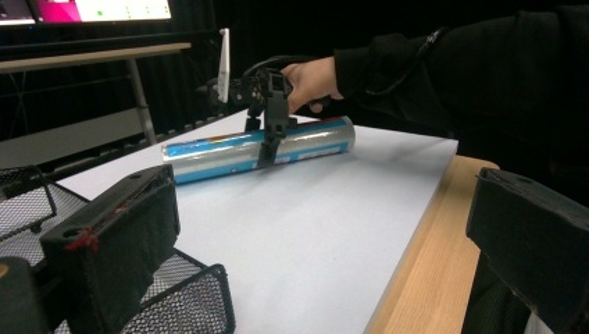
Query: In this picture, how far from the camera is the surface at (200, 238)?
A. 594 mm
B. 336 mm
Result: B
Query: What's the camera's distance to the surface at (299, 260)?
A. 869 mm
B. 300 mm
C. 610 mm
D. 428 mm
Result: B
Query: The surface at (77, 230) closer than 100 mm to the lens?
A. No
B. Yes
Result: B
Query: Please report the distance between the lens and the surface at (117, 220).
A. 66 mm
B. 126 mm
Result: A
